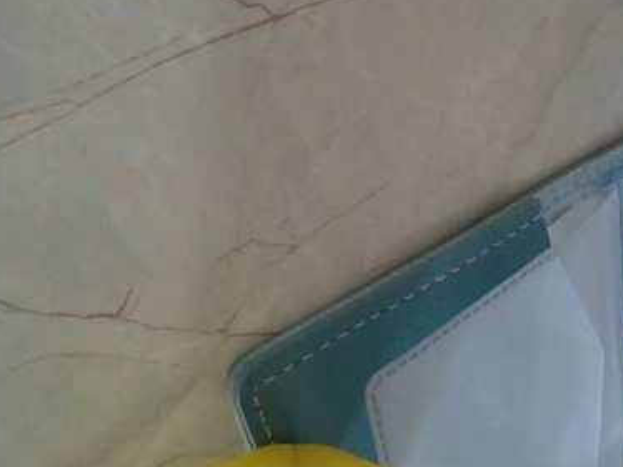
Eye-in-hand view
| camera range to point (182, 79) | 7.3 centimeters |
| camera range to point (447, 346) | 10.4 centimeters |
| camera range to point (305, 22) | 8.0 centimeters |
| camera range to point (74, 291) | 7.3 centimeters |
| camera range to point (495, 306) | 10.8 centimeters |
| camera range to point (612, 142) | 12.0 centimeters |
